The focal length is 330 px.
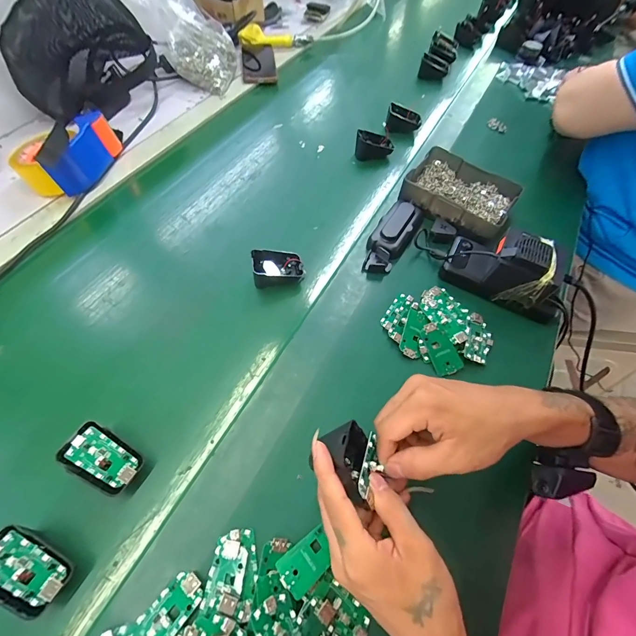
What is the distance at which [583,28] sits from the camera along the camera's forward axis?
892mm

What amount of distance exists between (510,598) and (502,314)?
0.327m

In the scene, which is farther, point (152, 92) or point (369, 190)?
point (152, 92)

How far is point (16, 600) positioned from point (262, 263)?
0.385 m

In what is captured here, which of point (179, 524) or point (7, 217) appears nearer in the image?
point (179, 524)

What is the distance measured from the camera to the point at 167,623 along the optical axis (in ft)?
0.869

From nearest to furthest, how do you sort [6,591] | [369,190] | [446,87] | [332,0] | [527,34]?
[6,591] < [369,190] < [446,87] < [527,34] < [332,0]

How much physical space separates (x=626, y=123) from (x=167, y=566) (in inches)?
33.76

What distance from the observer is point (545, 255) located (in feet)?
1.299

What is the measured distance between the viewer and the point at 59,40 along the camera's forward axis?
592 mm

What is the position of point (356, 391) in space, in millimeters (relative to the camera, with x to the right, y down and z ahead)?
(45, 86, 387)

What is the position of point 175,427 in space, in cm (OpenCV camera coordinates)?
(-21.1, 16.2, 49.0)

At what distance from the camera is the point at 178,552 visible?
29.2 cm

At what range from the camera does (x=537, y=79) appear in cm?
76.5

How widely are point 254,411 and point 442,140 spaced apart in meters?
0.649

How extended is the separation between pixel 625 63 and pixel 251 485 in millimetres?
738

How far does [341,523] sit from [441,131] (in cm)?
72.4

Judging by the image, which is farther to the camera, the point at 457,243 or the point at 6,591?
the point at 457,243

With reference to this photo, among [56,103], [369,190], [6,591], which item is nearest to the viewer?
[6,591]

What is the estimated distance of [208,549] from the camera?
0.294 m

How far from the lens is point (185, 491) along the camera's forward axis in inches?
12.54

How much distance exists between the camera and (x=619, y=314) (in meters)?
0.627

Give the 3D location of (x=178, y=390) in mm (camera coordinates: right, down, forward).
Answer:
(-213, 112, 507)
